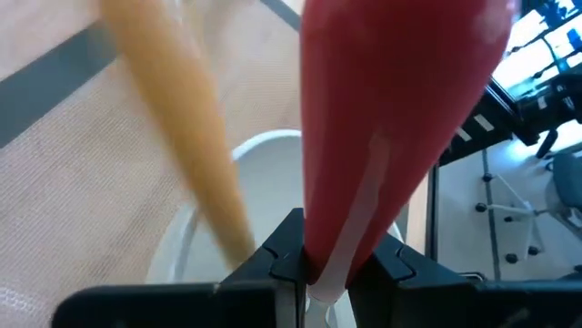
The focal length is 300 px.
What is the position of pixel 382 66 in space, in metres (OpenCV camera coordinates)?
(0.012, -0.014, 0.040)

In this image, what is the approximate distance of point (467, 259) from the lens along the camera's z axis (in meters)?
1.761

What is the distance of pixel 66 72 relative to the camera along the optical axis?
0.555 ft

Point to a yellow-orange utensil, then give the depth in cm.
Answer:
(182,137), 18.8 cm

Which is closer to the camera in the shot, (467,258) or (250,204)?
(250,204)

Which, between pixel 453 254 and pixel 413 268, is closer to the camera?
pixel 413 268

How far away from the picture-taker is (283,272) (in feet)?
0.203

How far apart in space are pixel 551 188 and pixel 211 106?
242.3cm

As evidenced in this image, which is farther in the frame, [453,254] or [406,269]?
[453,254]

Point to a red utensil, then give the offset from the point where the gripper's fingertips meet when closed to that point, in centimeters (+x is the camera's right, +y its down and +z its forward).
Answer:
(391, 100), offset (0.4, -2.9, -6.7)

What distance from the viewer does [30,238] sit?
133 mm

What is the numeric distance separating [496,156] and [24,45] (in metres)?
3.125

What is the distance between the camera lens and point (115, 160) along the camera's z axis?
16.5cm

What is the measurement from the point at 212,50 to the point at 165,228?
0.145 metres

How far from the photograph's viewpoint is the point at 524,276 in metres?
1.880

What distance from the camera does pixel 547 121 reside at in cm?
53.1

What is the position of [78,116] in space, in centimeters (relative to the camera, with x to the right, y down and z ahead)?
(-12.0, -2.8, 16.3)

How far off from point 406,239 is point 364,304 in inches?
8.40

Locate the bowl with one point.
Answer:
(264, 149)

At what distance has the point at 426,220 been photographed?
298mm
